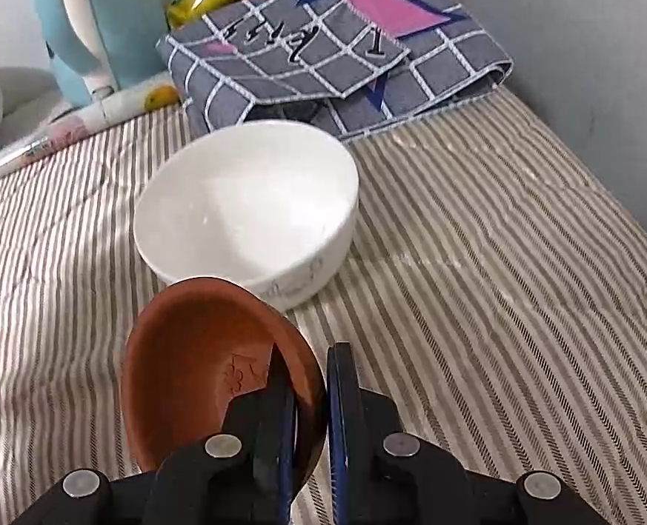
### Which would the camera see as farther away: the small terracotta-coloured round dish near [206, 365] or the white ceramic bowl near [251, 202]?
the white ceramic bowl

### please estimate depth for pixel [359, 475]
about 7.5 cm

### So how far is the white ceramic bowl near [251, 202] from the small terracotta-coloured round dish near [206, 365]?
about 16.5 cm

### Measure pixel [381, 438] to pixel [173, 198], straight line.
about 21.5 cm

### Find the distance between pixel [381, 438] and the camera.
about 8.3 cm

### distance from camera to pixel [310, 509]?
about 18.8 cm

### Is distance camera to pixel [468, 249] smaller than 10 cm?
nope

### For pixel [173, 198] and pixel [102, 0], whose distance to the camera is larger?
pixel [102, 0]

